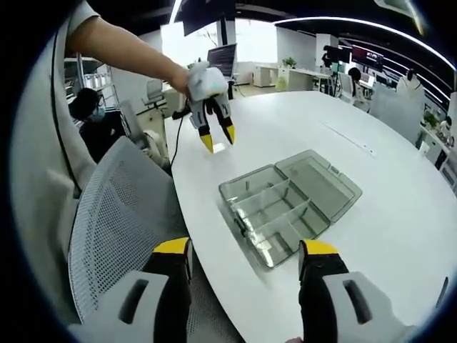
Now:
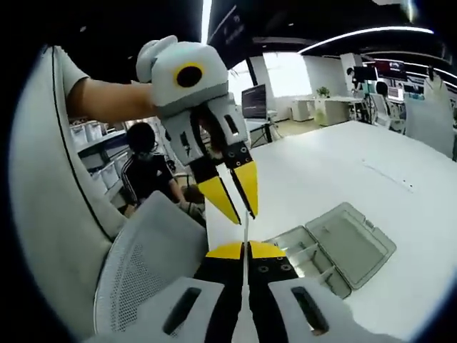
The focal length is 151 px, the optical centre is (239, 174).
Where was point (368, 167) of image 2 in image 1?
[329, 129]
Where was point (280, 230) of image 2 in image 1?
[248, 172]
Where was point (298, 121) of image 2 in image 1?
[258, 86]
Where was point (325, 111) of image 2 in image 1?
[288, 80]
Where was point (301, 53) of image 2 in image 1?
[276, 24]
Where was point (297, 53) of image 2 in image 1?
[271, 23]
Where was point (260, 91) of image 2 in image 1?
[229, 51]
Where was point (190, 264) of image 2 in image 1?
[160, 212]
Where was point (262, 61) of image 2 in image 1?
[233, 25]
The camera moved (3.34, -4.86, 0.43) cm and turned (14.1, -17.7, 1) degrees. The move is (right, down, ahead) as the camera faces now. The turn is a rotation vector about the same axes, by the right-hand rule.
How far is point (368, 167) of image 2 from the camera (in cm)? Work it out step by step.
Same point in image 1: (329, 129)
Lens distortion: too large to triangulate
Depth by eye ≈ 39.6 cm
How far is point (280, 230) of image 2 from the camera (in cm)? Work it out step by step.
Same point in image 1: (248, 172)
Lens distortion: too large to triangulate
Depth by eye ≈ 31.3 cm
